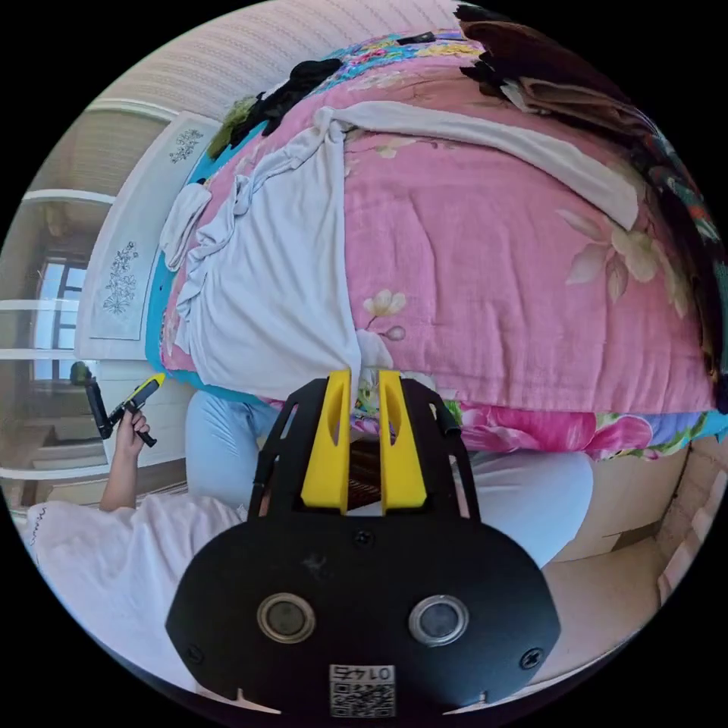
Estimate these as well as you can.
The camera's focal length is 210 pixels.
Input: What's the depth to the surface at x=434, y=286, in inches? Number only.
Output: 7.1
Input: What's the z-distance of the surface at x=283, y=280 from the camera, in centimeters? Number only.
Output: 27.2
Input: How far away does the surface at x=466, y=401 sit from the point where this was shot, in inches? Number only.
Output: 7.4
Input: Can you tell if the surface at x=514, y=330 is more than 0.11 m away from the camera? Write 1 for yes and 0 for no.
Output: 1
